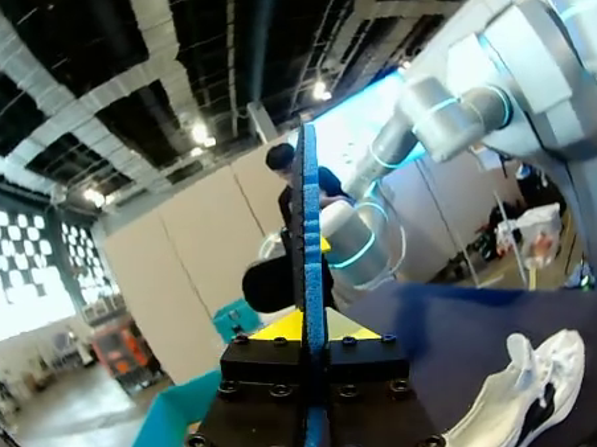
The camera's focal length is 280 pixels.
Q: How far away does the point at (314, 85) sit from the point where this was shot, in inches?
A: 247.8 inches
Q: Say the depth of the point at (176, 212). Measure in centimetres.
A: 235.0 centimetres
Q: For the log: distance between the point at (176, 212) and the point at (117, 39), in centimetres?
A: 325.4 centimetres
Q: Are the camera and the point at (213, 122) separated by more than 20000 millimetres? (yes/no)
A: no
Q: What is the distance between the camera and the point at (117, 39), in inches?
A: 115.3 inches
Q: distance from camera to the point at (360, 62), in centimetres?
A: 601.7 centimetres
